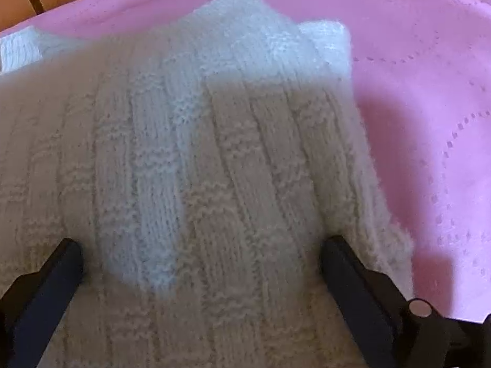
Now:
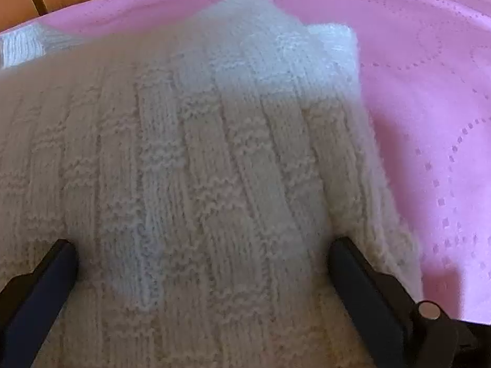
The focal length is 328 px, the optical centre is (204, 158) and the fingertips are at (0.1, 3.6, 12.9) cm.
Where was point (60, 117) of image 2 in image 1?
[57, 125]
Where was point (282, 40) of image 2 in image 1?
[273, 41]
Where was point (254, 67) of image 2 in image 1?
[245, 70]
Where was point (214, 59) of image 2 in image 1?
[205, 63]
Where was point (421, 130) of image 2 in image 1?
[416, 125]
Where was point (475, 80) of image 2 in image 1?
[471, 72]
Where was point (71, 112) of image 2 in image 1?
[67, 120]
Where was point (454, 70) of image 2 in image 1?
[450, 63]
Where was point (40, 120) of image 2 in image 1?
[38, 129]
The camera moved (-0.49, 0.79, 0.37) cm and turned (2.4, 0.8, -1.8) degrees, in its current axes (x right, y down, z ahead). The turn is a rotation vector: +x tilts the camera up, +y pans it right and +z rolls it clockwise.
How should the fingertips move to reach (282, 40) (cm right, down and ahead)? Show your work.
Match in image 1: (273, 41)
Lens distortion: small
Corrected for the turn = (273, 41) rotated by (-2.4, -0.8, 1.8) degrees = (271, 59)
Parallax in y = 59 - 40 = 19 px
Pixels from centre = 59 - 158 = -99 px
Depth = (focal length · move down - pixels from centre · move ahead) / parallax = (328 · 0.79 - (-99) · 0.37) / 19 = (259.12 - (-36.63)) / 19 = 295.75 / 19 = 15.6 cm
Right of the camera ≈ 4.0 cm
Down from the camera ≈ -6.1 cm
From the fingertips = (right, down, depth) - fingertips = (4.0, -6.1, 15.6) - (0.1, 3.6, 12.9) = (3.9, -9.7, 2.7) cm
Would the fingertips close on that exact spot? no
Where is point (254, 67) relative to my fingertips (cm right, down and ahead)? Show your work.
Match in image 1: (245, 70)
Lens distortion: small
Corrected for the turn = (245, 70) rotated by (-2.4, -0.8, 1.8) degrees = (242, 86)
Parallax in y = 86 - 67 = 19 px
Pixels from centre = 86 - 158 = -72 px
Depth = (focal length · move down - pixels from centre · move ahead) / parallax = (328 · 0.79 - (-72) · 0.37) / 19 = (259.12 - (-26.64)) / 19 = 285.76 / 19 = 15.0 cm
Right of the camera ≈ 2.4 cm
Down from the camera ≈ -4.4 cm
From the fingertips = (right, down, depth) - fingertips = (2.4, -4.4, 15.0) - (0.1, 3.6, 12.9) = (2.3, -8.0, 2.1) cm
Would the fingertips close on that exact spot? no
